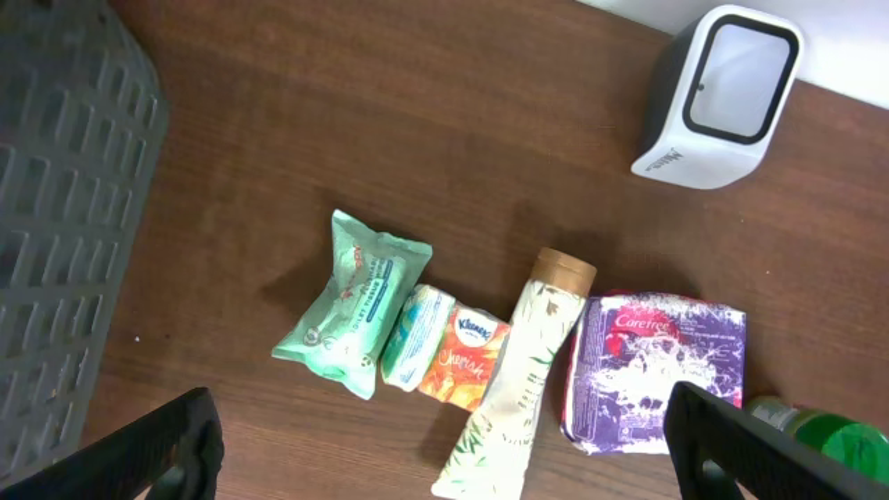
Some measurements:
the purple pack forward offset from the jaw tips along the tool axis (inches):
7.9
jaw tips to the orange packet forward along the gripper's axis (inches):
7.8
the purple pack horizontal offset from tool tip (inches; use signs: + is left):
-6.2
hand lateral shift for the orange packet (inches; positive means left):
-0.4
